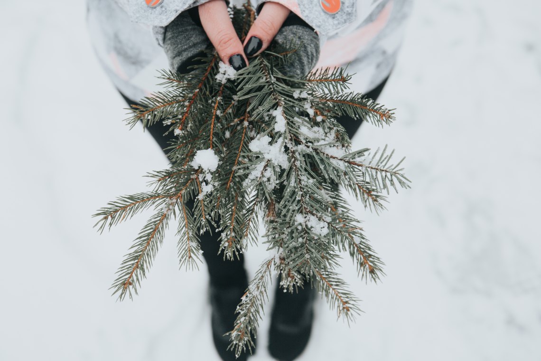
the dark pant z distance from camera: 59.7 cm
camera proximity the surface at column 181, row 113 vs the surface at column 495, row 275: the surface at column 181, row 113
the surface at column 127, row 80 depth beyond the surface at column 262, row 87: 20.0 cm
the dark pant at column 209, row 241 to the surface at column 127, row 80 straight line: 22.7 cm
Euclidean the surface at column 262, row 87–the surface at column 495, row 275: 58.4 cm
